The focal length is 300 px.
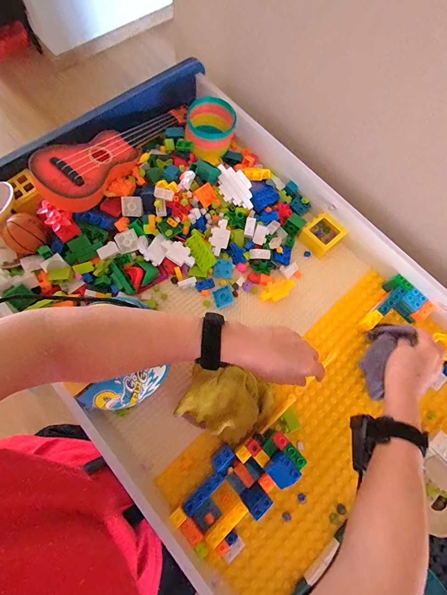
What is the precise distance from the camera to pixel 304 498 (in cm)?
43.0

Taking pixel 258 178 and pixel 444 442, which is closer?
pixel 444 442

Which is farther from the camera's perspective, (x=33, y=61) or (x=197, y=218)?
(x=33, y=61)

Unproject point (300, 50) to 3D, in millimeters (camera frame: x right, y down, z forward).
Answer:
(245, -788, 951)

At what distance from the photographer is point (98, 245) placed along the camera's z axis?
0.497 metres

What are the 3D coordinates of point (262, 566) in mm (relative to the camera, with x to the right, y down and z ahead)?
(52, 364, 402)

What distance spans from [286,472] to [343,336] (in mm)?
242

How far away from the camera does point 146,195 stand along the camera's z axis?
1.747 ft

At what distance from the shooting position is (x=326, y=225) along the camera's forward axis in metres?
0.588

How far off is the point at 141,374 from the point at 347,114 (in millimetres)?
1188

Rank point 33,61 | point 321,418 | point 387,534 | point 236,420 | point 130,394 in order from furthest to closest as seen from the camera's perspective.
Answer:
1. point 33,61
2. point 321,418
3. point 236,420
4. point 130,394
5. point 387,534

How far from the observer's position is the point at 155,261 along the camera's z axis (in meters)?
0.516

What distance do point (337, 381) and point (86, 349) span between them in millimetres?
382

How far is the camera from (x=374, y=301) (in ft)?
1.770

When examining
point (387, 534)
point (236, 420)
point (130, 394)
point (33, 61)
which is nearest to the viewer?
point (387, 534)

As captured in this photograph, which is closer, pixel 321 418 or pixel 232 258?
pixel 321 418

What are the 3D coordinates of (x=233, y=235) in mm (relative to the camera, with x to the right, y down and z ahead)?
(17, -110, 525)

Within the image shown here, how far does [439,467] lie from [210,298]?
0.430 m

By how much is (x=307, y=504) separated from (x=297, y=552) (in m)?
0.059

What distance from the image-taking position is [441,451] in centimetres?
44.6

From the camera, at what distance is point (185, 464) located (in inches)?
17.18

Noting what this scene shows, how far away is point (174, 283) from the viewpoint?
528 mm

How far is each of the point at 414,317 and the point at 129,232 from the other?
1.657ft
